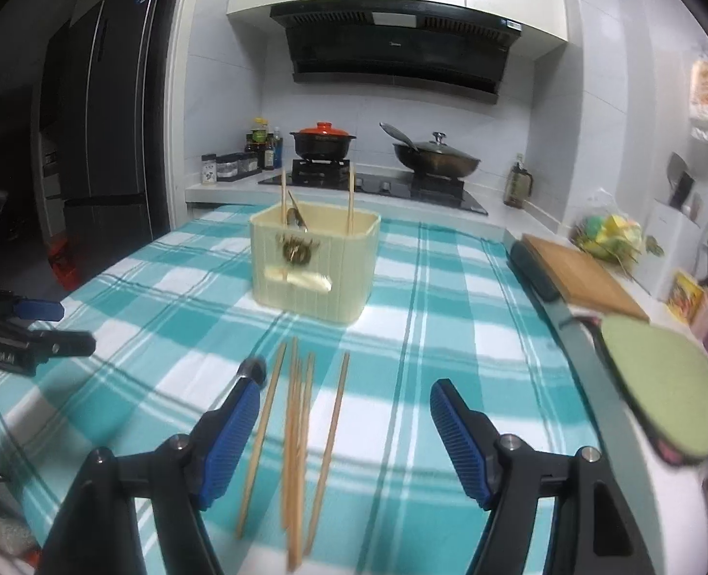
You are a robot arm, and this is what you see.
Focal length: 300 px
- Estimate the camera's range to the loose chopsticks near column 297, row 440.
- Roughly 23.3 centimetres from the viewpoint.
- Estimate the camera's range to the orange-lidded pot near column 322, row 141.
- Roughly 96.2 centimetres from the viewpoint.
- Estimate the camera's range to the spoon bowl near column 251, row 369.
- Roughly 28.0 centimetres from the viewpoint.
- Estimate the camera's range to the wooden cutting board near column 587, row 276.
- Roughly 44.9 centimetres from the viewpoint.
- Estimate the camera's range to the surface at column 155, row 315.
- Roughly 36.4 centimetres from the viewpoint.
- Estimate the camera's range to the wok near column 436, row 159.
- Roughly 86.6 centimetres from the viewpoint.
